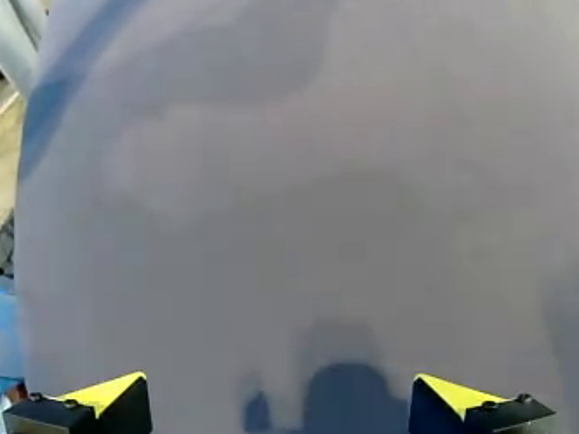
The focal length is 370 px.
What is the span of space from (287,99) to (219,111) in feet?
0.229

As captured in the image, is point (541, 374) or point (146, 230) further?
point (146, 230)

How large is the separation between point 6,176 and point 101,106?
1552 millimetres

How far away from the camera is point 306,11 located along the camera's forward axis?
0.402 metres

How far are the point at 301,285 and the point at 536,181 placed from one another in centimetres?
24.4

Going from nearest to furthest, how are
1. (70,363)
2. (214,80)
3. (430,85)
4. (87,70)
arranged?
1. (70,363)
2. (430,85)
3. (214,80)
4. (87,70)

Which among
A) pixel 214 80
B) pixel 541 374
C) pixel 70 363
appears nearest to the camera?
pixel 541 374

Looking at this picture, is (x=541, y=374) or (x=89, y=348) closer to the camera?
(x=541, y=374)

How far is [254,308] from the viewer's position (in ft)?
0.938

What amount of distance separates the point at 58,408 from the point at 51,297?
1.019 ft

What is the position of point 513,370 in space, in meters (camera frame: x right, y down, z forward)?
(0.185, 0.121, 0.238)

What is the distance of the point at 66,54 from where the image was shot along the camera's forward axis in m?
0.456

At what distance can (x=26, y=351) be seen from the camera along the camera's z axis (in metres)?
0.297

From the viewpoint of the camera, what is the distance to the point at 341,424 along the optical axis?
9.64 inches

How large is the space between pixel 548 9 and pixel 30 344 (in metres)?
0.796

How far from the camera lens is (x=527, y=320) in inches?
9.87

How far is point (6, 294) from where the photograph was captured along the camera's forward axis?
576 millimetres

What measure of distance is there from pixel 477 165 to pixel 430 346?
16.8cm

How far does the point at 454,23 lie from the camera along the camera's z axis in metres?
0.371

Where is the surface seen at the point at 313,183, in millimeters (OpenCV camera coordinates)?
(21, -30, 318)

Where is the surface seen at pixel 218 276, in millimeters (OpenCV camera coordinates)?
(-60, 50, 299)

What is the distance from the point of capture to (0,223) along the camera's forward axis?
4.301 ft
